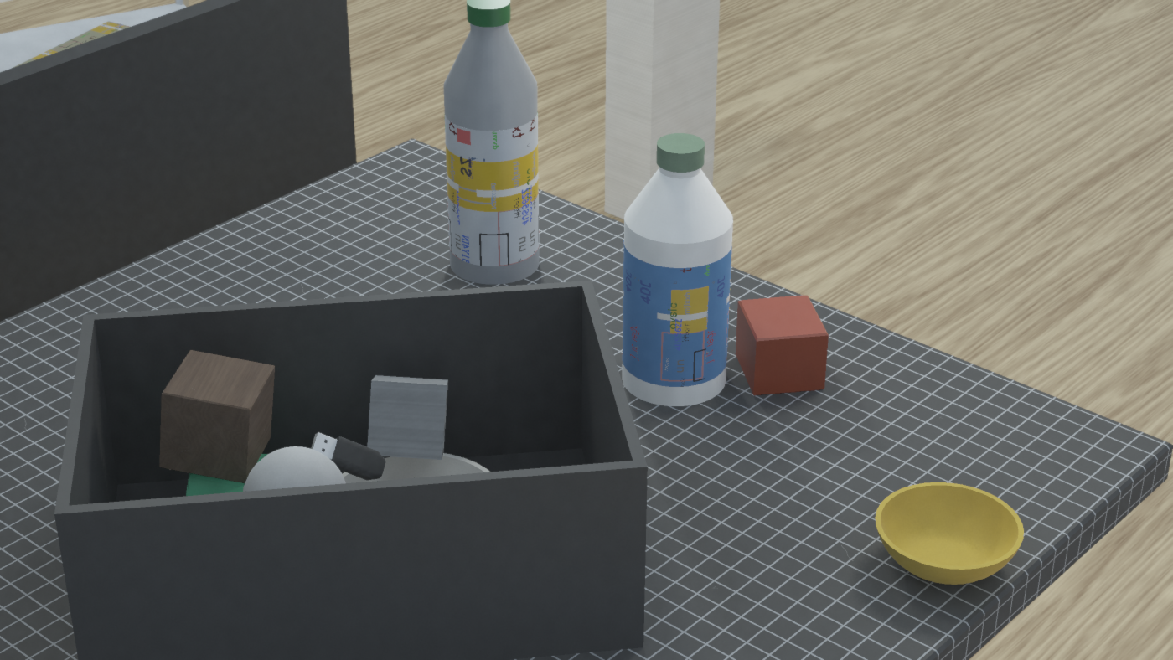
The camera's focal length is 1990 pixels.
Taking depth into account, what's the distance between the bottle at pixel 676,281 and the block at pixel 781,345?
A) 0.09 m
B) 0.23 m
C) 0.14 m
D) 0.36 m
A
i need the depth for the bowl at pixel 948,532
A) 0.60 m
B) 1.17 m
C) 0.16 m
D) 0.31 m
B
How far away does the block at pixel 781,345 sit from the point where this was shot?
A) 2.13 m
B) 1.29 m
C) 3.51 m
D) 0.79 m
B
From the camera's point of view, is the bottle at pixel 676,281 or the surface at 1008,342 farther away?
A) the bottle at pixel 676,281
B) the surface at 1008,342
B
I'd like the distance from the camera to the surface at 576,198.
A) 3.15 m
B) 6.60 m
A
Okay, the surface at 452,465 versus the surface at 235,567: which one's closer to the camera?
A) the surface at 235,567
B) the surface at 452,465
A
The surface at 535,563 and the surface at 1129,368: which of them is farther from the lens?
A) the surface at 535,563
B) the surface at 1129,368
B
